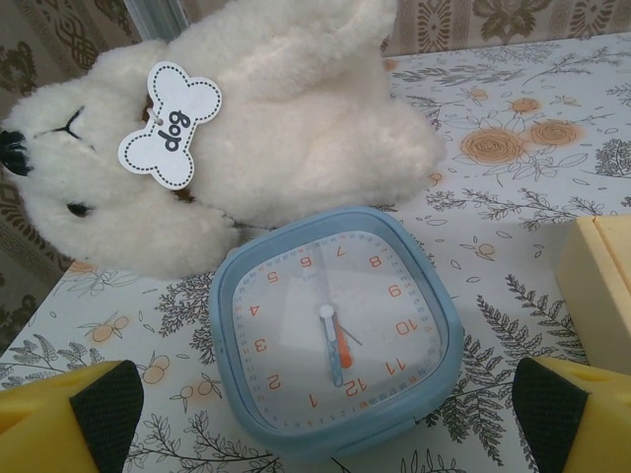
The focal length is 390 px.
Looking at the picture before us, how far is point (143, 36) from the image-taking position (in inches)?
15.93

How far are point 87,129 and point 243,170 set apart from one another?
72 mm

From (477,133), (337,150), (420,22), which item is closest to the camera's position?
(337,150)

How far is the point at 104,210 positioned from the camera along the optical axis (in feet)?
0.627

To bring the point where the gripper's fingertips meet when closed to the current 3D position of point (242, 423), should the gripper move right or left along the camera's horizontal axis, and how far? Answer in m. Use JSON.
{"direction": "left", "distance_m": 0.028}

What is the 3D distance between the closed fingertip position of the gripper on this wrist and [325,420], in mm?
47

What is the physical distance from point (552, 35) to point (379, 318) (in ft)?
1.255

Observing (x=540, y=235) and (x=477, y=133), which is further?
(x=477, y=133)

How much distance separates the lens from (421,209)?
0.233 meters

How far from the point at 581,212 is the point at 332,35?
0.163m

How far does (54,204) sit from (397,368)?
0.602 ft

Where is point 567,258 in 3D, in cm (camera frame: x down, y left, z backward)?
(1.0, -10.9, -16.8)

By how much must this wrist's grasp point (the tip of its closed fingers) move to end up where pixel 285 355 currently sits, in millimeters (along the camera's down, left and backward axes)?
(12, 15, -56)

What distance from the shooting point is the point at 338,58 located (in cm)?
16.1

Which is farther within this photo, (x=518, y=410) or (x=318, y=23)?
(x=318, y=23)

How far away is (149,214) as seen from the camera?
19.2 centimetres

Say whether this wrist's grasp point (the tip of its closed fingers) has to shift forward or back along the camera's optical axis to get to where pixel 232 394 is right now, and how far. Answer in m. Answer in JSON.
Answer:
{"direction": "forward", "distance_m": 0.043}

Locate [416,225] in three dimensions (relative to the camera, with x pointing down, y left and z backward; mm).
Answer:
(-7, -57, -225)

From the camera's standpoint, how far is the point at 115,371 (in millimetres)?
84

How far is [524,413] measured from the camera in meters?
0.089

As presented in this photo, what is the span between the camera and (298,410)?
13.6 cm

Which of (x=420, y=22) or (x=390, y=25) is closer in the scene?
(x=390, y=25)

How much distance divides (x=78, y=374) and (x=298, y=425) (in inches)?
2.97

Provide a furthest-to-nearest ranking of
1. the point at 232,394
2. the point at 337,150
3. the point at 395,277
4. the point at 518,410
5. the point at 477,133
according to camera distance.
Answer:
the point at 477,133, the point at 337,150, the point at 395,277, the point at 232,394, the point at 518,410

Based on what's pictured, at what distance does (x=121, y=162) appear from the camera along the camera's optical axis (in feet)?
0.575

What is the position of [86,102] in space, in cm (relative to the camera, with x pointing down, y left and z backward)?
(-6.3, 10.9, -17.8)

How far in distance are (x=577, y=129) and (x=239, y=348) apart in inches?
10.11
